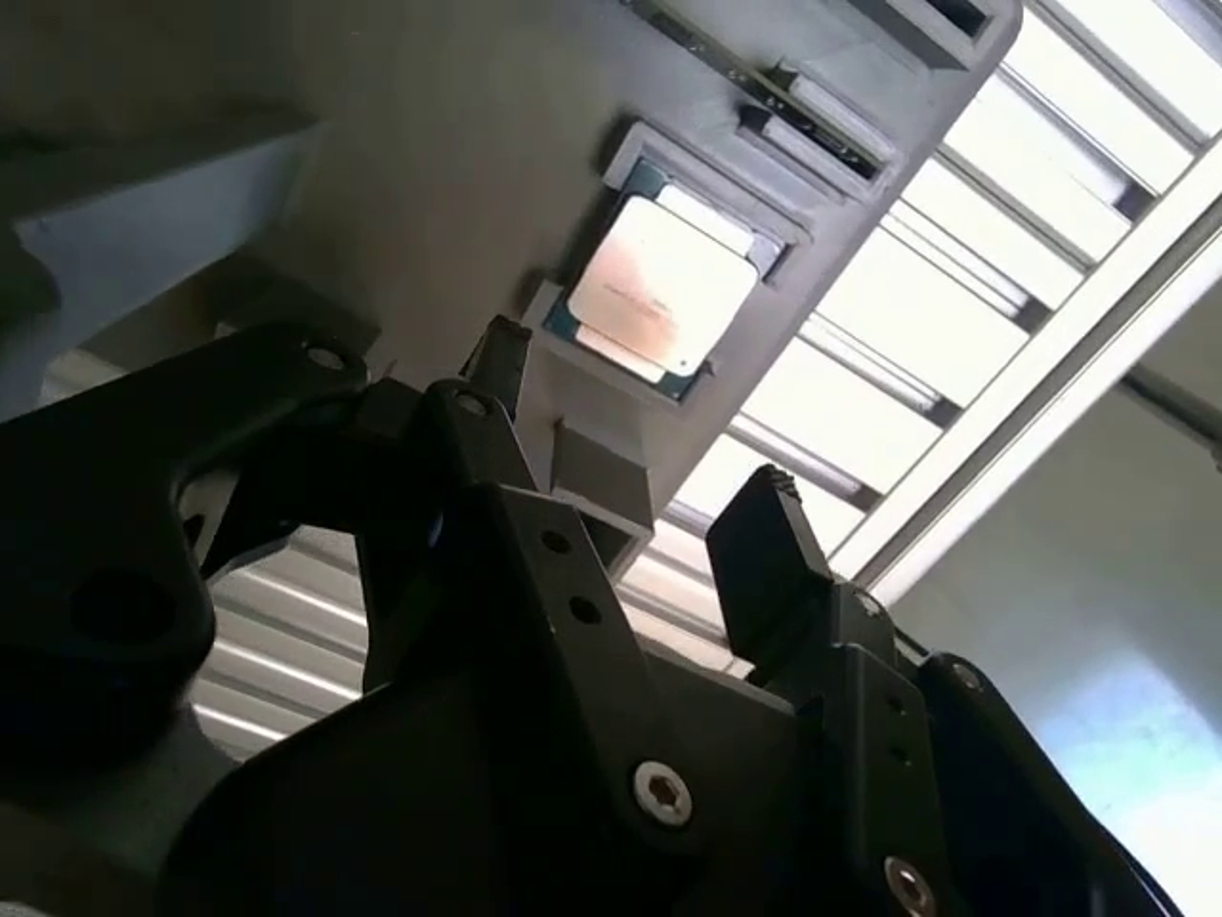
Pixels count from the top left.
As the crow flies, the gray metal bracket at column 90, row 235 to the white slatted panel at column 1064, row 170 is 0.237 m.
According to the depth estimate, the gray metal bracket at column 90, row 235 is 0.106 m from the camera.
